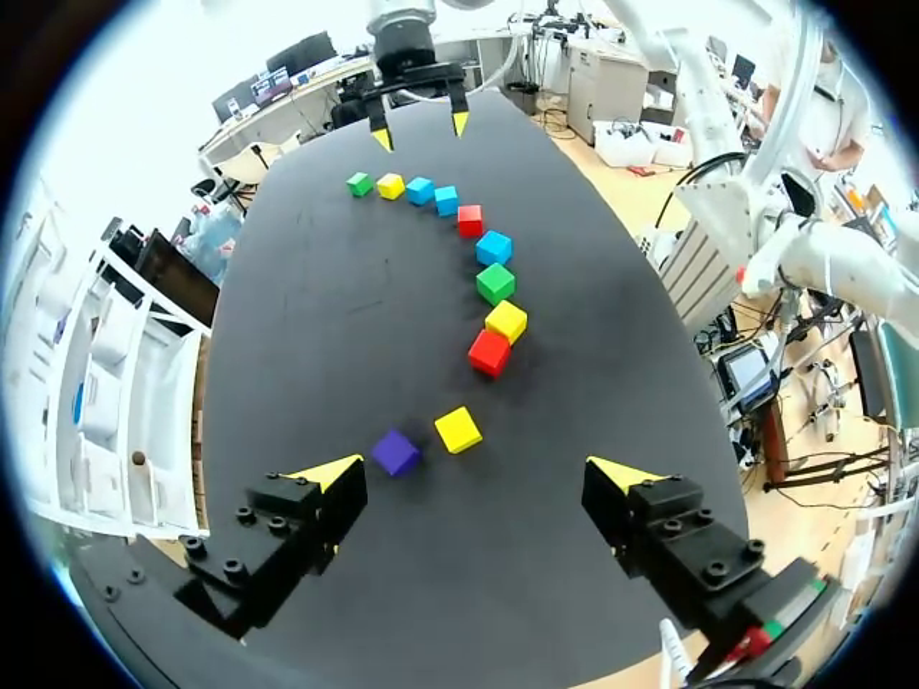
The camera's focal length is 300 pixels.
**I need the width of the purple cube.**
1.4 in

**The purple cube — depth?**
10.0 in

